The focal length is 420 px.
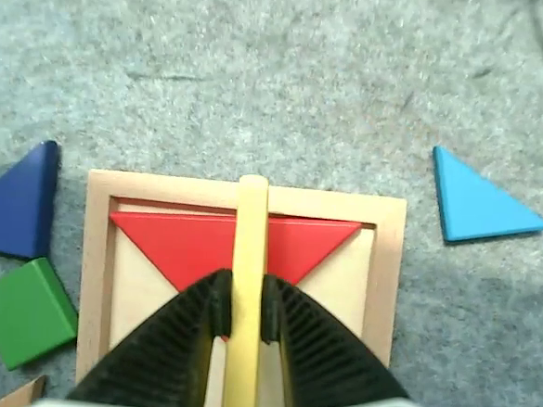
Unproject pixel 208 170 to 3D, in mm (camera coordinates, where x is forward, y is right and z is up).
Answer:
(167, -25, 13)

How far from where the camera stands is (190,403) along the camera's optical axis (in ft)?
0.260

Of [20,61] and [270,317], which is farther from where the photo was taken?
[20,61]

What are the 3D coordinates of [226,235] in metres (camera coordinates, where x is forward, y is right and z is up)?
(0.158, -0.017, -0.012)

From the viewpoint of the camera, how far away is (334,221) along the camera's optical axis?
0.509 ft

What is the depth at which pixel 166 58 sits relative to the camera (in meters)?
0.167

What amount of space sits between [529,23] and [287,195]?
0.107 metres

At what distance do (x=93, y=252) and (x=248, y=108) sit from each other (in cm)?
8.3

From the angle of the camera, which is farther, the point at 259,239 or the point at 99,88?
the point at 99,88

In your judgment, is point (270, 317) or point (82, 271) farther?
point (82, 271)

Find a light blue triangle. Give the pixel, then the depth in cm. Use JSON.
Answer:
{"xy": [475, 205], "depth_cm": 14.7}

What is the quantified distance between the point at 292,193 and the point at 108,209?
72 millimetres

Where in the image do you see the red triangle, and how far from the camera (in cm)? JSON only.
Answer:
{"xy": [183, 247], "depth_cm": 16.0}

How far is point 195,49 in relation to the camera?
166mm

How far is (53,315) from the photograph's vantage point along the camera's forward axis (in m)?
0.168

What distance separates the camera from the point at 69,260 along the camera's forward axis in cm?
17.6

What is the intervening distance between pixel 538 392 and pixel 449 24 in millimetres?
141

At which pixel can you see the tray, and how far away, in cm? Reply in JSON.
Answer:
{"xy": [387, 260], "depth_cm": 15.1}

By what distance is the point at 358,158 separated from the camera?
160 mm

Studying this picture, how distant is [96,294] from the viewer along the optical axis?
0.544 feet
